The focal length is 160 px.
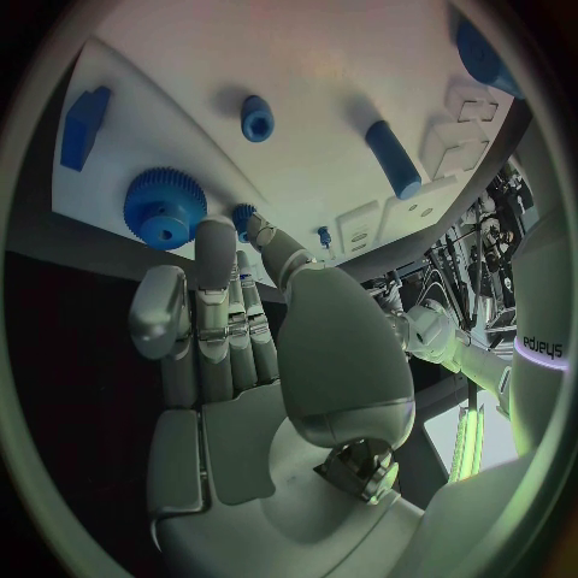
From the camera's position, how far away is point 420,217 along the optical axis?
19.5cm

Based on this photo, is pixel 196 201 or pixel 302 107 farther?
pixel 196 201

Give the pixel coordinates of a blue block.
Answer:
(86, 121)

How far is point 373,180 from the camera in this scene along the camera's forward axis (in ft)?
0.404

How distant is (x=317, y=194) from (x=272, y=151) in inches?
2.37

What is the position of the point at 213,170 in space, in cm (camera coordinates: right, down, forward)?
(-4.5, -6.0, 8.7)

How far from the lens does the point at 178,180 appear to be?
76 mm

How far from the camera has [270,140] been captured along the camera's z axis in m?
0.072

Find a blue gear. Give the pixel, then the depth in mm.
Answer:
(163, 208), 78 mm

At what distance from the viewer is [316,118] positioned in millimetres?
65

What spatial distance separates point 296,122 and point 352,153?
45 mm

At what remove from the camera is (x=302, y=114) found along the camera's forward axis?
6.3 centimetres

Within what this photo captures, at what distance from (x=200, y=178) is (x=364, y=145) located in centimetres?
10.8

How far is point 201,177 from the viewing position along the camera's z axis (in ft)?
0.288

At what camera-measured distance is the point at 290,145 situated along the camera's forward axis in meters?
0.079

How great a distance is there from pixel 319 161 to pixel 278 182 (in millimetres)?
30

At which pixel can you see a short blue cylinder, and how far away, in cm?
(394,158), 6.4 cm

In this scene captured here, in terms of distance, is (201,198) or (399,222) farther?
(399,222)

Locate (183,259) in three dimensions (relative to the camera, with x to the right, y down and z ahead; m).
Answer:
(-0.117, -0.027, 0.166)

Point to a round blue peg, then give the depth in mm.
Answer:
(257,117), 47 mm

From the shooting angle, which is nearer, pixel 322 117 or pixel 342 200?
pixel 322 117
